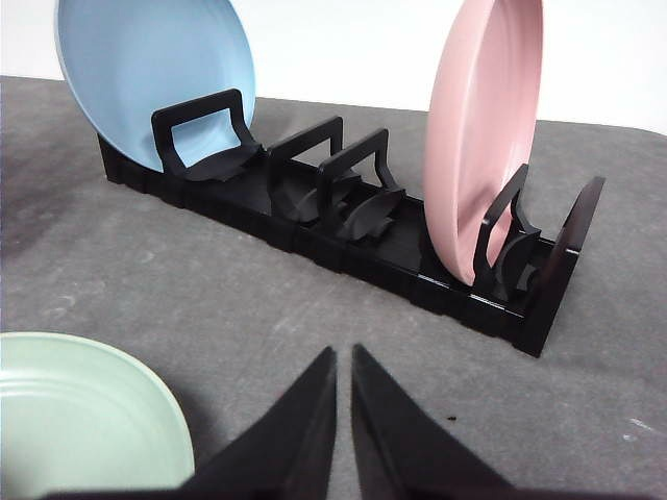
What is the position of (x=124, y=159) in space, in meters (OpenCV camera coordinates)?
(-0.194, -0.079, 0.422)

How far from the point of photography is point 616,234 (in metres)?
0.426

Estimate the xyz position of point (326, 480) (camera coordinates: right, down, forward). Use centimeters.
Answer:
(-0.3, 5.1, 10.4)

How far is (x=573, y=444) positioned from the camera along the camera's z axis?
0.796ft

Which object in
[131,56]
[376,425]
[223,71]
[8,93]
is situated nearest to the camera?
[376,425]

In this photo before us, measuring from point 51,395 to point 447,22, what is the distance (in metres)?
0.611

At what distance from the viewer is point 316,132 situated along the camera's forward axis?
388mm

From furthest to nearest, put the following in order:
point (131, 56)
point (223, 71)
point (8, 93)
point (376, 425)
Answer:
1. point (8, 93)
2. point (223, 71)
3. point (131, 56)
4. point (376, 425)

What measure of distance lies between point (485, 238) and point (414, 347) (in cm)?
8.0

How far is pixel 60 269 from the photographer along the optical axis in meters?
0.331

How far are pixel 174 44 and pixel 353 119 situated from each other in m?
0.264

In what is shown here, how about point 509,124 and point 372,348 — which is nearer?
point 372,348

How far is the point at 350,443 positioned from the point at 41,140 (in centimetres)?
47.9

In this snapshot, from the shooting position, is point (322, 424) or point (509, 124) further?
point (509, 124)

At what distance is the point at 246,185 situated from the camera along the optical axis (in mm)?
437

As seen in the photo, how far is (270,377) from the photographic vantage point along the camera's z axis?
26.4 cm

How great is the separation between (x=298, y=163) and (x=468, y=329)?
242 mm

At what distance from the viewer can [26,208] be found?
1.288 feet

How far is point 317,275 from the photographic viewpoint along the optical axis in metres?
0.345

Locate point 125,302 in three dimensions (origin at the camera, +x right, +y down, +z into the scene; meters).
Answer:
(-0.140, 0.035, 0.307)

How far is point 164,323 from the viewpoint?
293mm

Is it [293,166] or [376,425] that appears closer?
[376,425]

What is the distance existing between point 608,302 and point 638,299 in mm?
26
